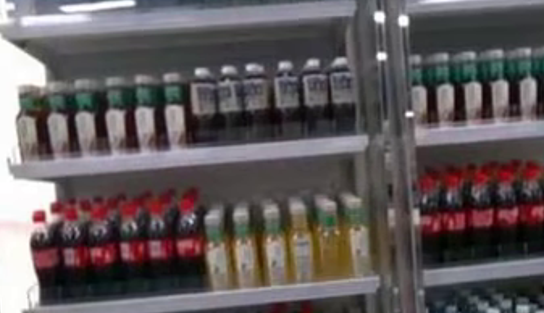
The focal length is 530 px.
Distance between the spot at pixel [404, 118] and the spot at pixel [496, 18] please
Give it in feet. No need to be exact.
2 feet
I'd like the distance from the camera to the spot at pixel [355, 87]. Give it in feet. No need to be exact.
5 feet
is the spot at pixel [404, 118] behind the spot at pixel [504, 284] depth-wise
no
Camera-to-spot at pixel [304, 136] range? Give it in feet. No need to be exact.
5 feet
